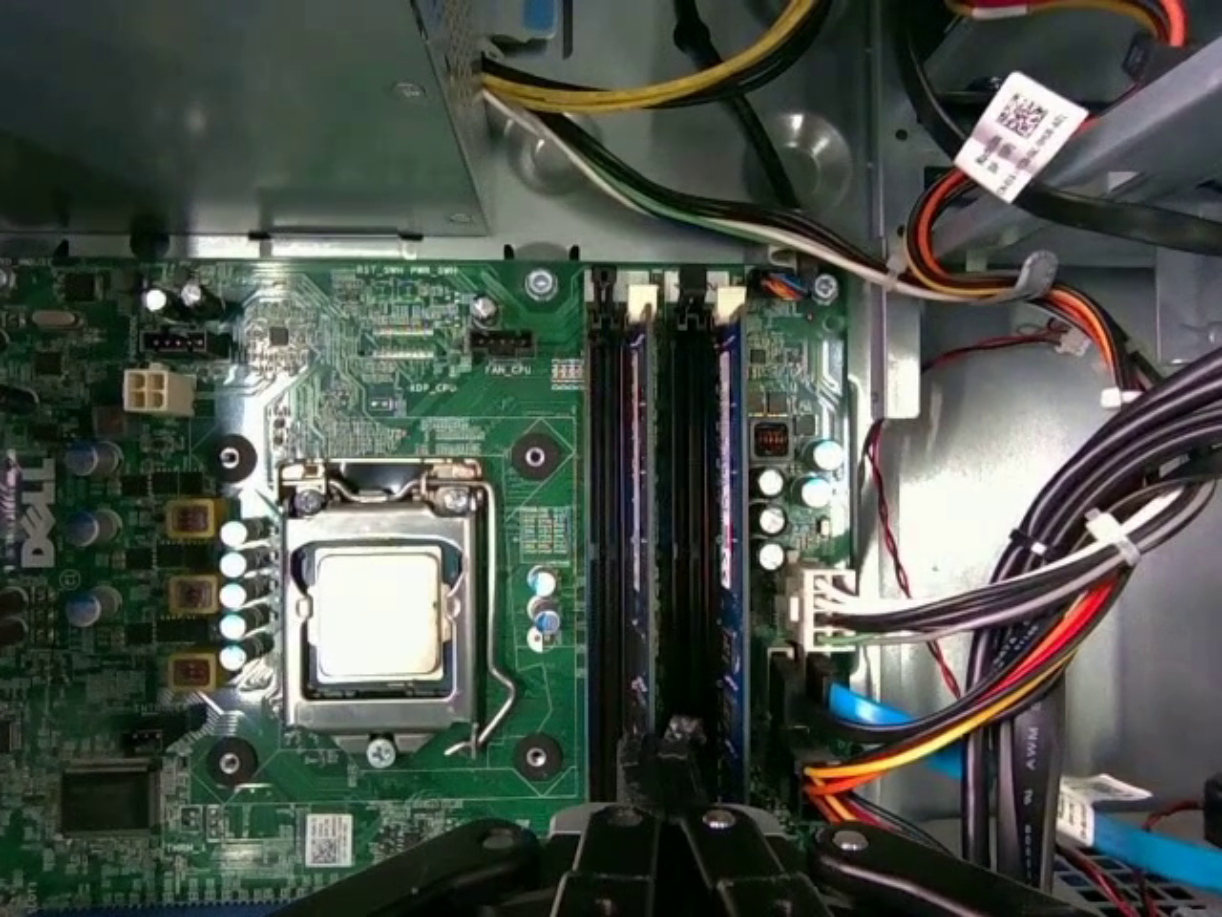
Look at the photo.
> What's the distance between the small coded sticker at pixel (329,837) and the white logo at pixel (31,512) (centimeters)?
around 10.8 cm
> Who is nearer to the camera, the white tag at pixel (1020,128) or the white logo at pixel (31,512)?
the white tag
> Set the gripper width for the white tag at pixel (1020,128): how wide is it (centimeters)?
around 1.4 cm
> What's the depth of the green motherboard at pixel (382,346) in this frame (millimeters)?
around 189 mm
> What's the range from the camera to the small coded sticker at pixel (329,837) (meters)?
around 0.185 m
